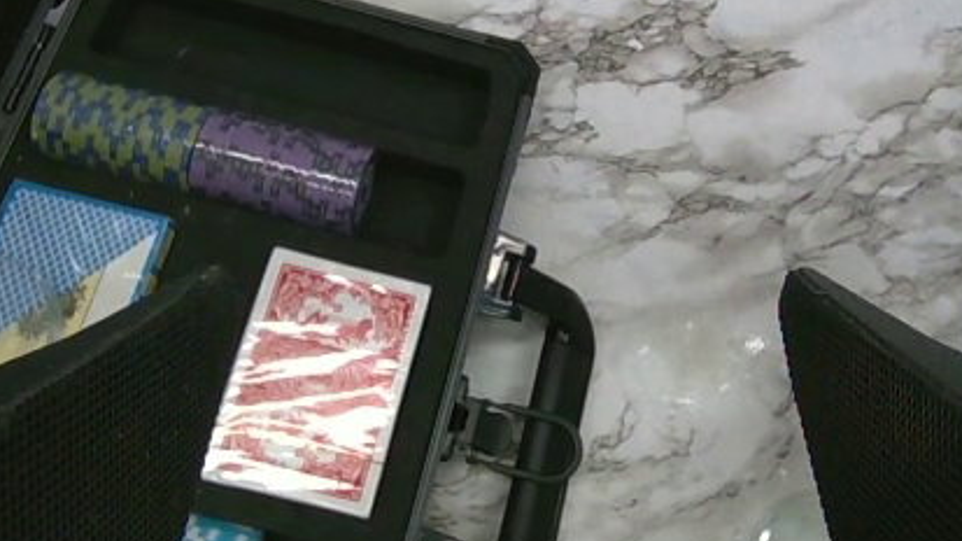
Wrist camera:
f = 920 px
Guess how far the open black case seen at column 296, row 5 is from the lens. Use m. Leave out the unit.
0.412
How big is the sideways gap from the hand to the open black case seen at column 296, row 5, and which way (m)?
left by 0.107
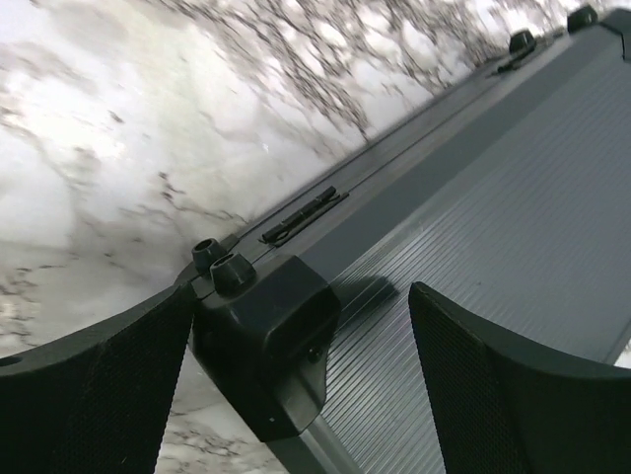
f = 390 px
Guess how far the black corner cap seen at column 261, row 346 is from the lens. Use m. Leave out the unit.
0.122
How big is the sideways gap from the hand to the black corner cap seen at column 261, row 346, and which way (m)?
left by 0.011
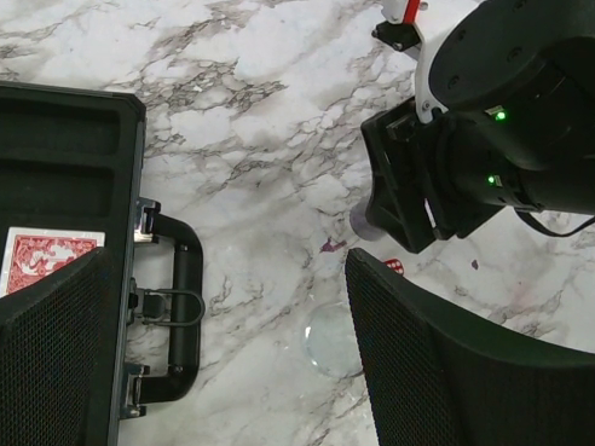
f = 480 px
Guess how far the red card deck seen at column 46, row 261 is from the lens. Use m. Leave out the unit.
0.325
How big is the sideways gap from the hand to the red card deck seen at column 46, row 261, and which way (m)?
left by 0.133
